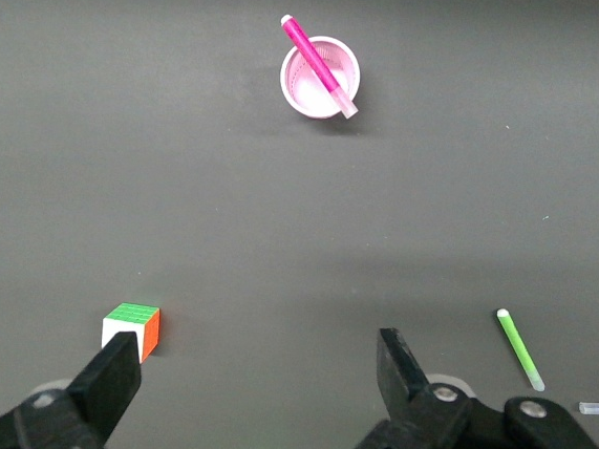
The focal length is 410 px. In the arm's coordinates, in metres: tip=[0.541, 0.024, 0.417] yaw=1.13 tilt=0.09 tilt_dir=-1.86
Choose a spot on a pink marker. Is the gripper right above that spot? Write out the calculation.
Pink marker: at (295, 30)
Spot straight below the gripper: (305, 216)
Error right in the picture ≈ -0.003 m
Error up in the picture ≈ 0.217 m
Picture right, in the arm's axes = (cos(yaw), sin(yaw)) = (cos(1.13), sin(1.13)) = (0.427, 0.904)
Picture up, in the arm's axes = (-sin(yaw), cos(yaw)) = (-0.904, 0.427)
Move = error right × picture right + error up × picture up = -0.003 × (0.427, 0.904) + 0.217 × (-0.904, 0.427) = (-0.197, 0.090) m
Goal = tip + move = (0.541, 0.024) + (-0.197, 0.090) = (0.344, 0.114) m
Distance to move = √((-0.197)² + 0.090²) = 0.217 m
Lined up (within 0.02 m)? 0.217 ≥ 0.02, so no
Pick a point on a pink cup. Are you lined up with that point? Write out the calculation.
Pink cup: at (304, 90)
Spot straight below the gripper: (305, 216)
Error right in the picture ≈ 0.001 m
Error up in the picture ≈ 0.173 m
Picture right, in the arm's axes = (cos(yaw), sin(yaw)) = (cos(1.13), sin(1.13)) = (0.427, 0.904)
Picture up, in the arm's axes = (-sin(yaw), cos(yaw)) = (-0.904, 0.427)
Move = error right × picture right + error up × picture up = 0.001 × (0.427, 0.904) + 0.173 × (-0.904, 0.427) = (-0.156, 0.075) m
Goal = tip + move = (0.541, 0.024) + (-0.156, 0.075) = (0.385, 0.099) m
Distance to move = √((-0.156)² + 0.075²) = 0.173 m
Lined up (within 0.02 m)? 0.173 ≥ 0.02, so no
